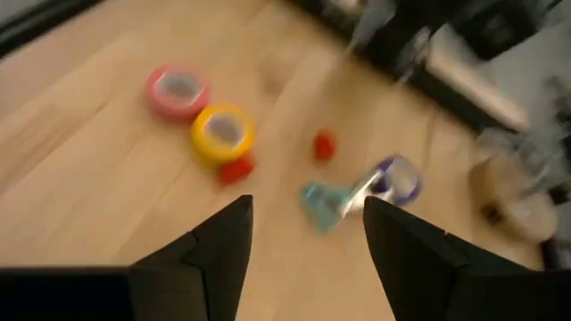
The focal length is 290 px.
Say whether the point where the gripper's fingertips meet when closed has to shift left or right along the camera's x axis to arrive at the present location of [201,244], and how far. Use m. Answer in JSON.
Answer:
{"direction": "left", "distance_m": 0.030}

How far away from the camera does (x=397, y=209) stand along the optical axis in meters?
0.09

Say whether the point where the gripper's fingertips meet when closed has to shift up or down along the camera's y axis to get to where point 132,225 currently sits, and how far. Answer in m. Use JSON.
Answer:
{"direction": "down", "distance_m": 0.036}

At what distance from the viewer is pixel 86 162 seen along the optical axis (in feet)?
0.81

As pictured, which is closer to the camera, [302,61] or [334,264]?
[334,264]

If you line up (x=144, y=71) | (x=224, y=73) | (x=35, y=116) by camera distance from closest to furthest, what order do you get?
(x=35, y=116)
(x=144, y=71)
(x=224, y=73)

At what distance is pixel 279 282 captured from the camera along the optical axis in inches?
10.56

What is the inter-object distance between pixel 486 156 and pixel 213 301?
59.5 centimetres

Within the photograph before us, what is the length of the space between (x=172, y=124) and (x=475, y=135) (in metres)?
0.53

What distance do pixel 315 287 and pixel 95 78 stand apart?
11.80 inches

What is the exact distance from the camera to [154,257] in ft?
0.20

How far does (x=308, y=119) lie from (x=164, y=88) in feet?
0.58

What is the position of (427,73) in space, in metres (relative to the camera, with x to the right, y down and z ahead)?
(0.264, -0.158, 0.530)

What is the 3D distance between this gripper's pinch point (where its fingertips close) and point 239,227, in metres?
0.04

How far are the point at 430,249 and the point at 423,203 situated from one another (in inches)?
14.43

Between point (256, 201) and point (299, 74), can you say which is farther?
point (299, 74)

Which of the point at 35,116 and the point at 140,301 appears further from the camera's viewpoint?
the point at 35,116

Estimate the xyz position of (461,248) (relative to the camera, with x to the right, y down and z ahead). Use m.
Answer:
(0.041, 0.021, 0.067)

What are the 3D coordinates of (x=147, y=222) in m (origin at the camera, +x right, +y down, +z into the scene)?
(-0.116, 0.054, 0.247)

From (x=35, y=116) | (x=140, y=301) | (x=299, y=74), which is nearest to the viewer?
(x=140, y=301)

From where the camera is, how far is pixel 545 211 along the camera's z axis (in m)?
0.45

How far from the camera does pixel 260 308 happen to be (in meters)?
0.25

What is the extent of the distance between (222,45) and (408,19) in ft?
0.98

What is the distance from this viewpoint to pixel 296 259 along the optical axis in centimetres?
28.6

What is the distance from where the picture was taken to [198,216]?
26.7cm

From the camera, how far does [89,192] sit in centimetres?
23.9

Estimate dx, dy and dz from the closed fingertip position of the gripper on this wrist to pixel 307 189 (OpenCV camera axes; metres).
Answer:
(0.015, 0.014, 0.209)
